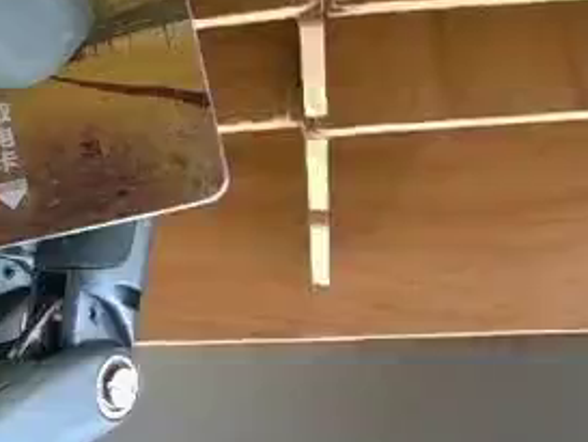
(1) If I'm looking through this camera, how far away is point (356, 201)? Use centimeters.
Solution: 23.8 cm or so.
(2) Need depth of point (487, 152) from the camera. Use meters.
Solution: Approximately 0.236 m.
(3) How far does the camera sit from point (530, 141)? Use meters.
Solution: Its depth is about 0.234 m.
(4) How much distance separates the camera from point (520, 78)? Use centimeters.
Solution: Depth: 18.3 cm.
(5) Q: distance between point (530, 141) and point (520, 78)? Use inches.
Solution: About 2.1 in.
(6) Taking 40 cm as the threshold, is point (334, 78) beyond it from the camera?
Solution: No
